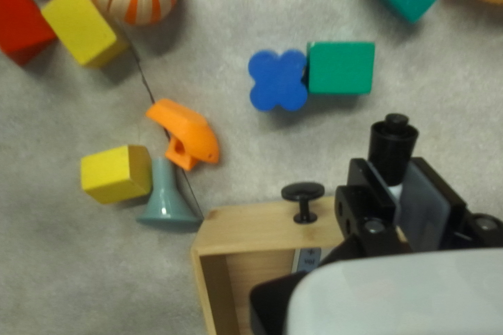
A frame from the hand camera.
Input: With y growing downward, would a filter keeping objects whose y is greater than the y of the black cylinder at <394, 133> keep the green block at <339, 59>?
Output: no
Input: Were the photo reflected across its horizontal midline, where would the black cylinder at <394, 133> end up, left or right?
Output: right
